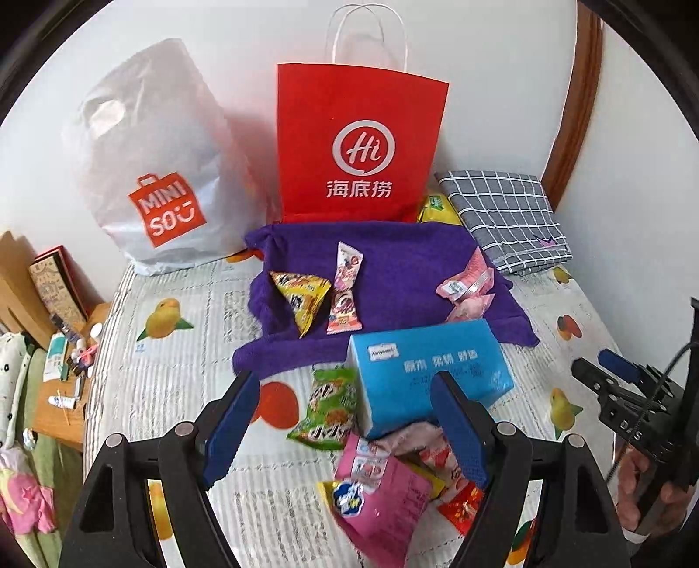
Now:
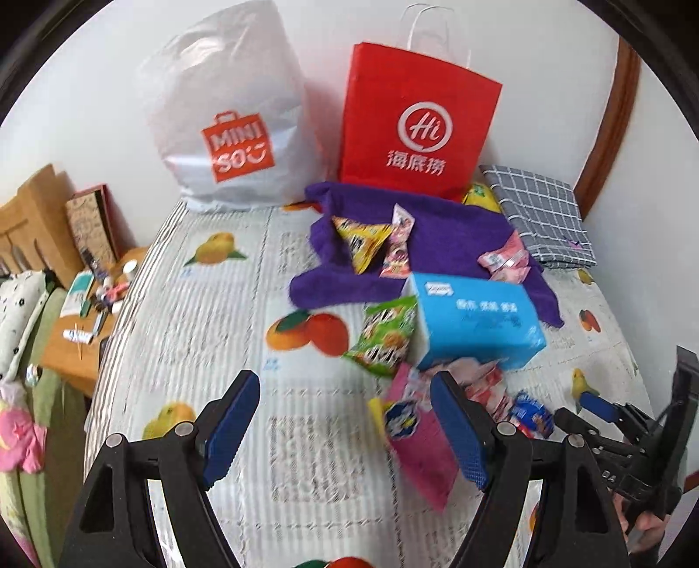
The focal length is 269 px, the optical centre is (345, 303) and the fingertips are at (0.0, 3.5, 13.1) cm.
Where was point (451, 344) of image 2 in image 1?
[398, 415]
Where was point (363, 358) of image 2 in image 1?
[307, 437]
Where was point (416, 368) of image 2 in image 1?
[364, 439]
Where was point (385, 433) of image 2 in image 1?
[335, 512]
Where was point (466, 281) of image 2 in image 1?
[416, 333]
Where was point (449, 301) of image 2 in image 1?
[395, 365]
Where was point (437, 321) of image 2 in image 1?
[380, 392]
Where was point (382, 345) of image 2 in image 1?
[324, 425]
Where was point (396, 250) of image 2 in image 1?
[342, 298]
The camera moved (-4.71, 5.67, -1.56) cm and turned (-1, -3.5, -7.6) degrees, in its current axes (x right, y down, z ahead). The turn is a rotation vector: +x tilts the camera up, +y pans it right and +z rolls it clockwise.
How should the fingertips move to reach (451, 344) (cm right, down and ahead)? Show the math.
In image 1: (398, 415)
Lens distortion: too large to triangulate
Depth ≈ 21.1 cm
Right of the camera ≈ 8.9 cm
Down from the camera ≈ 3.4 cm
Offset = (right, down, depth) - fingertips = (8.9, 3.4, 21.1) - (0.0, 3.5, 13.1) = (8.9, -0.1, 8.0) cm
Would the fingertips close on that exact spot? no
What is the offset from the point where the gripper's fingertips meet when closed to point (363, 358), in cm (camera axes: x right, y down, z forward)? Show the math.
In image 1: (307, 437)
Lens distortion: too large to triangulate
Depth ≈ 21.9 cm
Right of the camera = (x - centre x) · depth / focal length = (363 - 345) · 21.9 / 269 = 1.5 cm
Down from the camera = (y - centre y) · depth / focal length = (358 - 303) · 21.9 / 269 = 4.5 cm
Offset = (right, down, depth) - fingertips = (1.5, 4.5, 21.9) - (0.0, 3.5, 13.1) = (1.5, 1.0, 8.8) cm
Would the fingertips close on that exact spot? no
